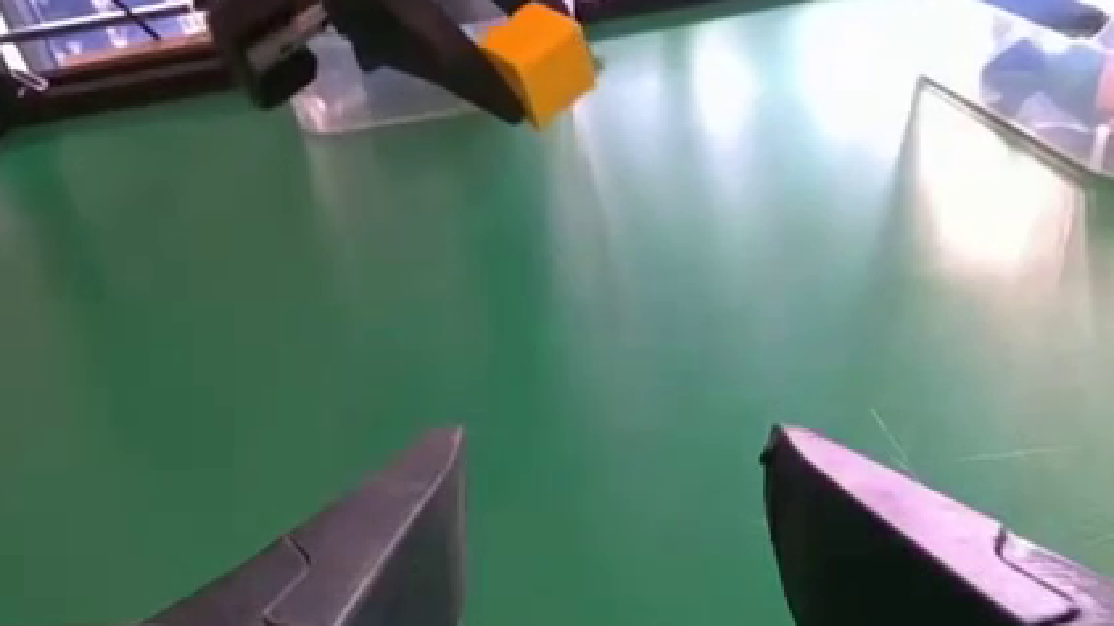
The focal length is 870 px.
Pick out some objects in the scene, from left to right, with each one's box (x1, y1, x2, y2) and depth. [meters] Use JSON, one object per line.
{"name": "blue object", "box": [982, 40, 1048, 116], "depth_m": 0.449}
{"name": "blue object", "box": [1043, 40, 1106, 122], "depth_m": 0.401}

